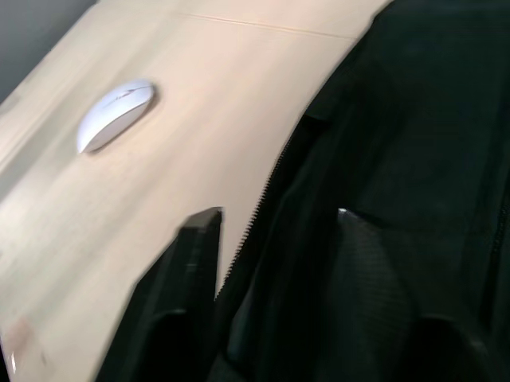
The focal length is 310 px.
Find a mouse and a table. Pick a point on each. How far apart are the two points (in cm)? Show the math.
Mouse: pixel (116, 116), depth ~ 33.3 cm
Table: pixel (199, 95), depth ~ 29.5 cm
Difference in the image plane ~ 9.6 cm
Depth difference = 33.3 - 29.5 = 3.8 cm
Total distance = sqrt(difference in the image plane**2 + depth difference**2) = sqrt(9.6**2 + 3.8**2) = 10.3 cm
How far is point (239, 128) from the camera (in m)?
0.247
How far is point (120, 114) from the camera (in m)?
0.331
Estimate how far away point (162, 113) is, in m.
0.309
